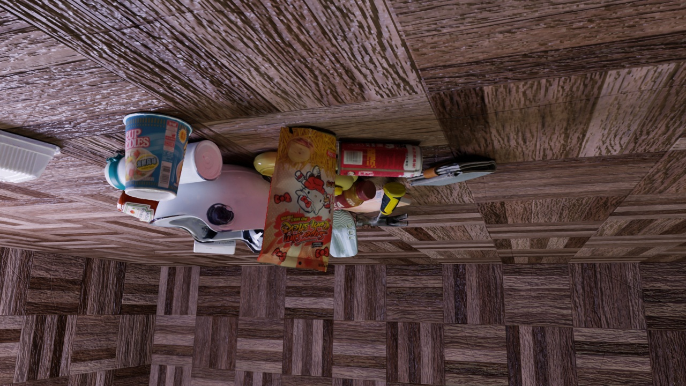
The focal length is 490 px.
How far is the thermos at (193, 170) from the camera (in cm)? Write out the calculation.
Edges: (104, 173), (222, 158)
True size across the line of sight: about 20.3 cm
Size in pixels = sqrt((222 - 104)^2 + (173 - 158)^2) = 119 px
Distance = focal length * true size / size in pixels = 490 * 20.3 / 119 = 83.6 cm
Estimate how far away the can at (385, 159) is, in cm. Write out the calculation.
Edges: (337, 158), (422, 161)
True size across the line of sight: about 13.7 cm
Size in pixels = sqrt((422 - 337)^2 + (161 - 158)^2) = 85 px
Distance = focal length * true size / size in pixels = 490 * 13.7 / 85 = 79.0 cm
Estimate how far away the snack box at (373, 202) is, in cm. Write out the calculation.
Edges: (336, 209), (409, 194)
True size across the line of sight: about 17.7 cm
Size in pixels = sqrt((409 - 336)^2 + (209 - 194)^2) = 75 px
Distance = focal length * true size / size in pixels = 490 * 17.7 / 75 = 115.6 cm
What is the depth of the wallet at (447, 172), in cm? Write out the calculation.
Edges: (408, 183), (496, 163)
True size across the line of sight: about 16.1 cm
Size in pixels = sqrt((496 - 408)^2 + (183 - 163)^2) = 90 px
Distance = focal length * true size / size in pixels = 490 * 16.1 / 90 = 87.7 cm
